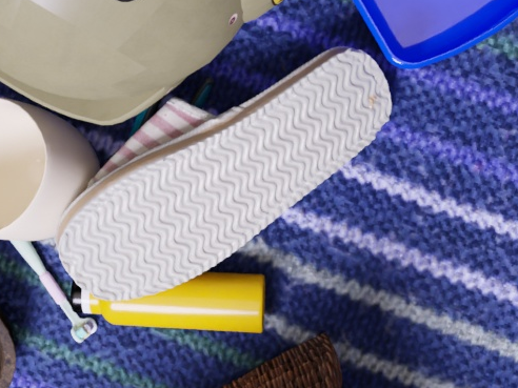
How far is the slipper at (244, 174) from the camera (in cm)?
69.2
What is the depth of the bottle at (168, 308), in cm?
72.4
